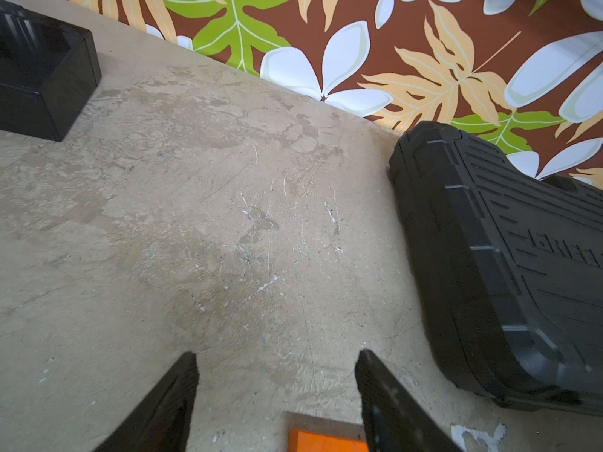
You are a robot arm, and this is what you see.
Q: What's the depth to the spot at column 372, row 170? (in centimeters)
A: 35.9 cm
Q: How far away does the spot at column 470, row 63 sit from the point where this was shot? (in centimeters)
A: 41.4 cm
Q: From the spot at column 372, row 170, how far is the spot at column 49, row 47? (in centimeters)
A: 35.6 cm
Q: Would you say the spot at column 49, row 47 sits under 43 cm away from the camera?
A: Yes
